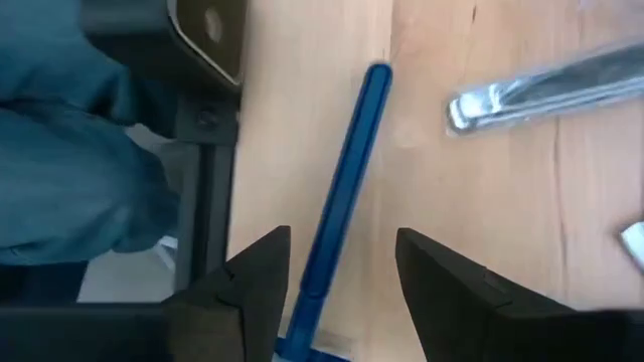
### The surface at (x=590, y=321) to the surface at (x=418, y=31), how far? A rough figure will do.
Approximately 11 centimetres

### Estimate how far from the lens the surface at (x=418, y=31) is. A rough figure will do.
Approximately 12 centimetres

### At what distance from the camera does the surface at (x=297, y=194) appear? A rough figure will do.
Approximately 12 centimetres

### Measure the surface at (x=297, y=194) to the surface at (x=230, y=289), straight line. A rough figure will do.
Approximately 6 centimetres

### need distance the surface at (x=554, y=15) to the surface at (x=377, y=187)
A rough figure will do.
Approximately 9 centimetres

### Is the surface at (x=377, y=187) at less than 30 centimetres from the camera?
Yep

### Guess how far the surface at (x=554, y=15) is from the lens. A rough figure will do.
Approximately 12 centimetres

